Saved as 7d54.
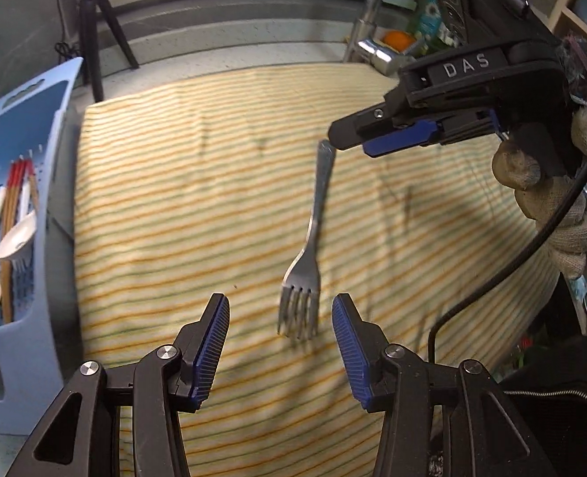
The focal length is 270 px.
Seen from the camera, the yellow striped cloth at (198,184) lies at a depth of 0.196 m.
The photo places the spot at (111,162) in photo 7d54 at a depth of 0.190 m.
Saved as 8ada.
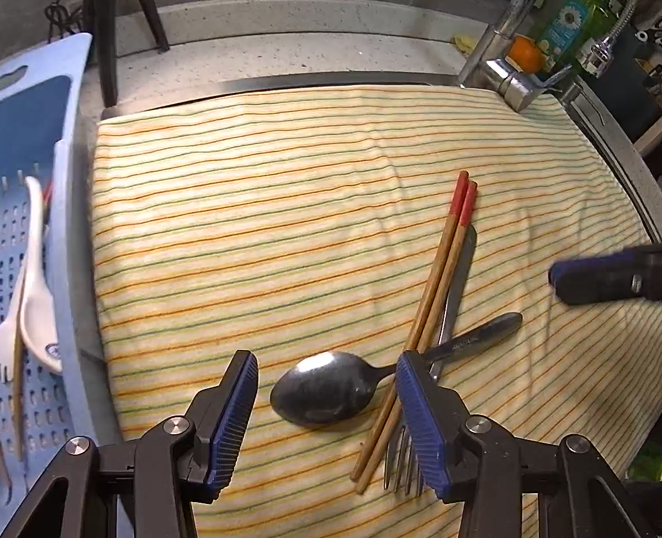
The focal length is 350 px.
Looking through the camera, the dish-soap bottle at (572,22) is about 0.359 m away.
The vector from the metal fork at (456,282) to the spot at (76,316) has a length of 0.208 m.
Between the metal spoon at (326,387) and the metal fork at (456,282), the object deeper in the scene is the metal fork.
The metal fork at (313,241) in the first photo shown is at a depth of 0.190 m.
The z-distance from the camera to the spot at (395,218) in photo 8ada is 0.217 m.
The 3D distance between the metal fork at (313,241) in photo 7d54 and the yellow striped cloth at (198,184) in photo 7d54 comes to 0.097 m.
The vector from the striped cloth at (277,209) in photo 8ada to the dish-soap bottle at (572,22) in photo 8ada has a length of 0.589 m.
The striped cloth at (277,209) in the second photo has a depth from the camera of 0.200 m.
